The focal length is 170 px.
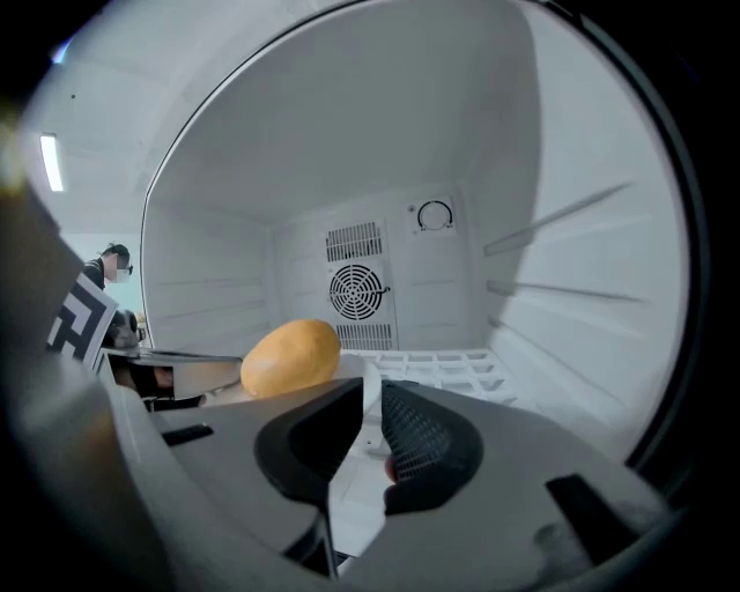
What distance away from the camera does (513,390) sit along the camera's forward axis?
4.23 inches

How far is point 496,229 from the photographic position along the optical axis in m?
0.138

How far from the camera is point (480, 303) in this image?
19.7cm

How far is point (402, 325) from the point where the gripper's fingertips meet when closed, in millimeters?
144

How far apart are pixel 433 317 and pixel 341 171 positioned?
21.3cm

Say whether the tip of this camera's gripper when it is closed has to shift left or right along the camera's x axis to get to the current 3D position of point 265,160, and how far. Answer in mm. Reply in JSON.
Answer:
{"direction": "left", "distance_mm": 92}

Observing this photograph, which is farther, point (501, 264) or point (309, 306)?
point (309, 306)

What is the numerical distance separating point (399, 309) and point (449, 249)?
4.11 inches

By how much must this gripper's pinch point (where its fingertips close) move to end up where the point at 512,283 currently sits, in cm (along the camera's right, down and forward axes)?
(12.7, -6.0, 1.7)

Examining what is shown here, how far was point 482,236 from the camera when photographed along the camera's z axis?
0.173 metres

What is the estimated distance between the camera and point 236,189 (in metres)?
0.154

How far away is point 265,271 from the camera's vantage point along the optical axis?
0.285 m

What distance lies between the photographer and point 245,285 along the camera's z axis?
24.8 centimetres

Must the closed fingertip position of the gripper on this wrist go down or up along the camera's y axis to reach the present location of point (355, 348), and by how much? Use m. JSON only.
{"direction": "down", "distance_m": 0.035}

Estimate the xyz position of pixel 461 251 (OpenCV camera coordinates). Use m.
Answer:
(0.117, -0.053, 0.206)

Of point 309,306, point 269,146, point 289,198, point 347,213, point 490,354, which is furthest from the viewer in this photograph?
point 309,306

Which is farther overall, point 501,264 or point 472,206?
point 472,206

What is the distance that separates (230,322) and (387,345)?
239 mm

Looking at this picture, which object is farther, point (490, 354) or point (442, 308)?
point (442, 308)

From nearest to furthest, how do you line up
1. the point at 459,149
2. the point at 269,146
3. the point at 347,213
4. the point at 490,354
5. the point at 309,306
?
the point at 269,146
the point at 459,149
the point at 490,354
the point at 347,213
the point at 309,306

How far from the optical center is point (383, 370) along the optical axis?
0.186m

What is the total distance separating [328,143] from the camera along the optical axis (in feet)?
0.405

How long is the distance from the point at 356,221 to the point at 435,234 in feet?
0.367

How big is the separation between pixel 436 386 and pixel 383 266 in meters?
0.161

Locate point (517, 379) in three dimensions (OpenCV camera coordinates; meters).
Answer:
(0.125, 0.075, 0.114)

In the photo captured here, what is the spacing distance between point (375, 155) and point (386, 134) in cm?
3.2

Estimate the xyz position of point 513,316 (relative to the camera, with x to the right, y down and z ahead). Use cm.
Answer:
(12.3, 2.0, 12.5)
